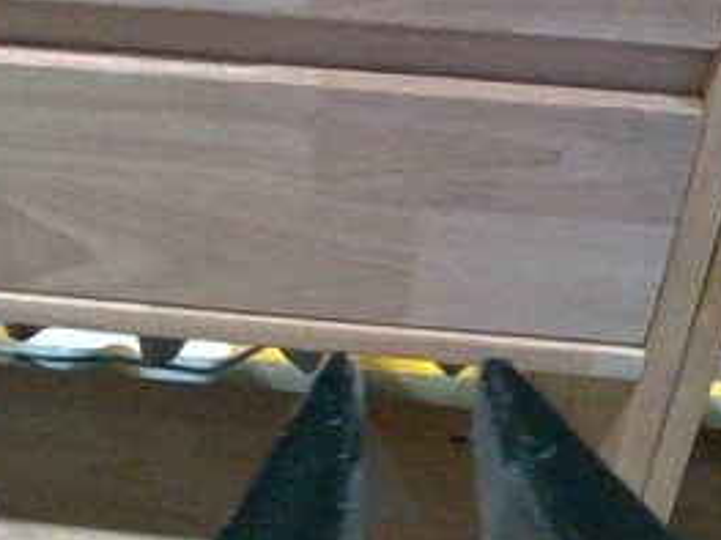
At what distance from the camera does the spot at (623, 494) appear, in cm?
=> I'd say 8.2 cm.
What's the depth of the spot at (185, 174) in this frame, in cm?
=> The spot at (185, 174) sits about 47.4 cm away.
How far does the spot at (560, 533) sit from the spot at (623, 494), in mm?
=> Looks like 7 mm.
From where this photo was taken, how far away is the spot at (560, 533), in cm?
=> Roughly 7.7 cm from the viewpoint.
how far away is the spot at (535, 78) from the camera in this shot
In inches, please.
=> It's about 17.6 in away.
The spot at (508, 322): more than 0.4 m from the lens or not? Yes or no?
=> Yes.
